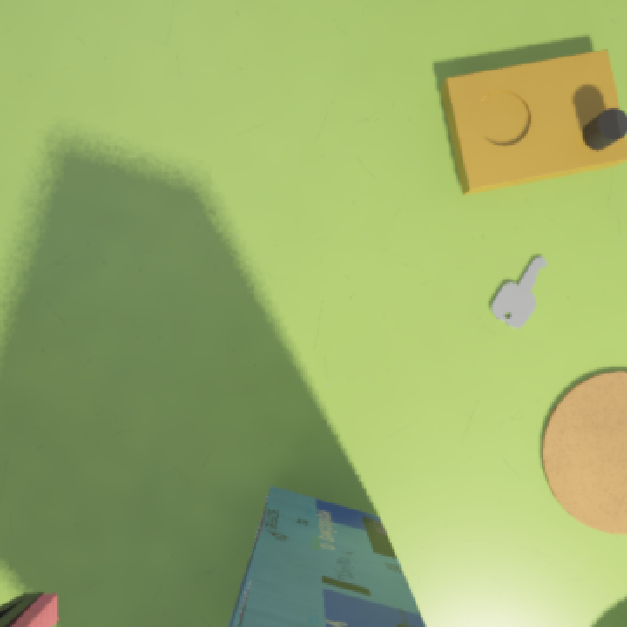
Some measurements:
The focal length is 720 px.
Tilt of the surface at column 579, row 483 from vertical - 90°
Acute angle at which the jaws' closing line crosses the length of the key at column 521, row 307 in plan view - 56°
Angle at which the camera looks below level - 88°
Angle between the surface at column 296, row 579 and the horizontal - 90°
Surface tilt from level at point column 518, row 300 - 0°
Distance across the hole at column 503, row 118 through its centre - 3 centimetres
